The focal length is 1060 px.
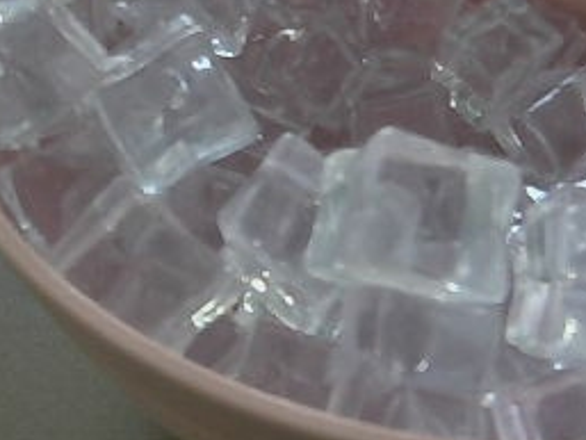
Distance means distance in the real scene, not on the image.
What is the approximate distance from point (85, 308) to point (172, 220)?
1.13 inches

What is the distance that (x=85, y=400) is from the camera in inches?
9.62

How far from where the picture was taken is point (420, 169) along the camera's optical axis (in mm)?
163

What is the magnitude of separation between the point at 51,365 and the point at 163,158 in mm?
94

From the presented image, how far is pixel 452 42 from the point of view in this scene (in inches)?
9.71

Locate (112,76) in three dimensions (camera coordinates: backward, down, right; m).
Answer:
(-0.178, -0.024, -0.030)

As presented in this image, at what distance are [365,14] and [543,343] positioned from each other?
0.388 feet

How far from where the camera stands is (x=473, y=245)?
0.162 meters

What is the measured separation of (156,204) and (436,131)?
0.297ft

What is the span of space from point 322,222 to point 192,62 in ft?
0.136

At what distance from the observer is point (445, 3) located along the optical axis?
0.833 ft

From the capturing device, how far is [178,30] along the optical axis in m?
0.180

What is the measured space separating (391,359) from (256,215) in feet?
0.100

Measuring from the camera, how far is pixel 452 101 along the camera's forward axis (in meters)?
0.242

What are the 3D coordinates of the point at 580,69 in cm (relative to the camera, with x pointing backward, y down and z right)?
(-24.4, -3.4, 6.5)

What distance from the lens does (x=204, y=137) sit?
18.0 centimetres

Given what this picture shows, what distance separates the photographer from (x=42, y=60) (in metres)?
0.176

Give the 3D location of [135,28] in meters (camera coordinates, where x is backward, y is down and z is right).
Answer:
(-0.212, -0.039, -0.032)
